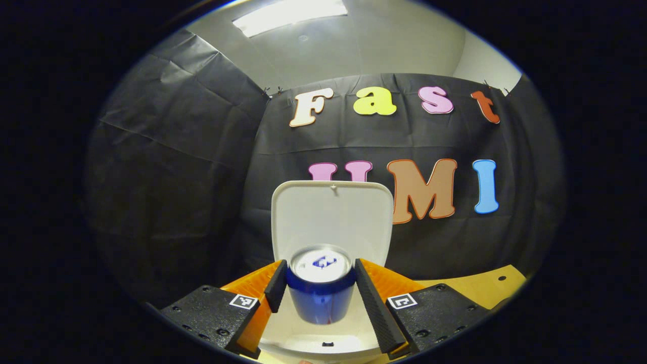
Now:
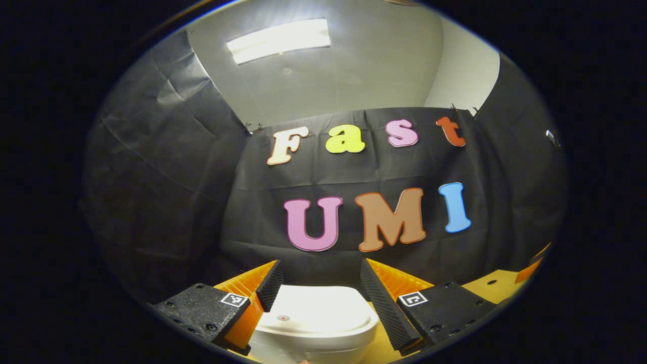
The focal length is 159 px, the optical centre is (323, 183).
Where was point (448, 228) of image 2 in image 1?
[476, 208]
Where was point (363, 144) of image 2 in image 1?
[394, 107]
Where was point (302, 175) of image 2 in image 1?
[328, 137]
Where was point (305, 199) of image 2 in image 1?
[332, 163]
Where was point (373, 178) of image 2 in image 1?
[406, 144]
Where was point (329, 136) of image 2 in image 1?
[357, 98]
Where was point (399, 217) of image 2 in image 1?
[431, 188]
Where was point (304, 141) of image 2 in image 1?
[329, 102]
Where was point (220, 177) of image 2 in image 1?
[239, 144]
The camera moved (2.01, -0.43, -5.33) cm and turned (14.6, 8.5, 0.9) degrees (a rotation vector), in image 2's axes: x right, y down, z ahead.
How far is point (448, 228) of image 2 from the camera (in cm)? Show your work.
In image 1: (476, 208)
Lens distortion: too large to triangulate
Depth by eye ~ 52.4 cm
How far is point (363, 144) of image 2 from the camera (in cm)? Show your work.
In image 1: (394, 107)
Lens distortion: too large to triangulate
Depth by eye ~ 82.7 cm
